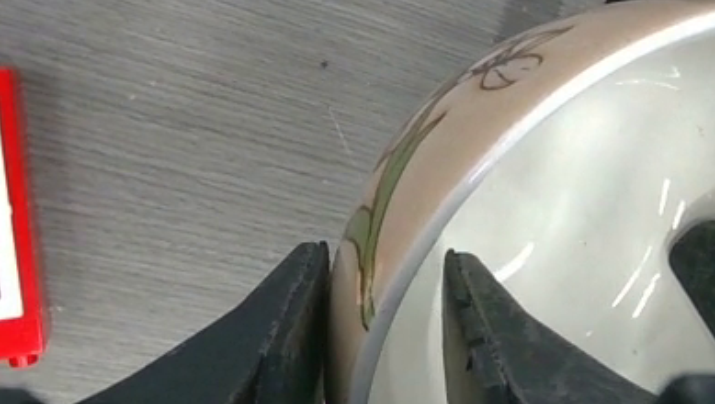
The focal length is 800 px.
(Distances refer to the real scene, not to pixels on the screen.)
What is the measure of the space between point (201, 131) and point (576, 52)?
22.2 centimetres

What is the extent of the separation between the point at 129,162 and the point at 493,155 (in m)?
0.227

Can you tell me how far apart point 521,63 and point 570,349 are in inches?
1.68

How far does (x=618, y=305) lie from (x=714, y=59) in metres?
0.062

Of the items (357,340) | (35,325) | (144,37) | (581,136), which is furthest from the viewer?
(144,37)

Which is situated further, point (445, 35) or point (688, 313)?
point (445, 35)

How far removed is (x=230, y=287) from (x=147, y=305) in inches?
1.26

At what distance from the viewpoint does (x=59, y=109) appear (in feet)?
0.963

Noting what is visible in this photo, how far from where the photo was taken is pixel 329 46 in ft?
1.047

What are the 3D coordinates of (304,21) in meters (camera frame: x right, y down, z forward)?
(-0.021, -0.072, 0.315)

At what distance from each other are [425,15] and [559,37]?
22.1 cm

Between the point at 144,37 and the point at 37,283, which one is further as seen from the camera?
the point at 144,37

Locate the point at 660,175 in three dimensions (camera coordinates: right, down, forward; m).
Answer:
(0.065, -0.006, 0.165)

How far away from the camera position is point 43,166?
29.4 centimetres

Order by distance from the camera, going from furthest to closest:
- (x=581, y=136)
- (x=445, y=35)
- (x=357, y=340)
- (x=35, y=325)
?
(x=445, y=35)
(x=35, y=325)
(x=581, y=136)
(x=357, y=340)

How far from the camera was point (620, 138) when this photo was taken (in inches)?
6.32

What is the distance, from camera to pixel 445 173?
0.346 feet

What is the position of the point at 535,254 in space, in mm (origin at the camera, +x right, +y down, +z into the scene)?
(39, 11, 171)

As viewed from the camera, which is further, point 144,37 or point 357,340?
point 144,37

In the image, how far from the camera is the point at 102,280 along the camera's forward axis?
12.02 inches

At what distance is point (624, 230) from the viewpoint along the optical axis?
17.2 centimetres

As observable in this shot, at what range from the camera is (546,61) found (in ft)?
0.358

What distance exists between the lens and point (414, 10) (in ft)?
1.074
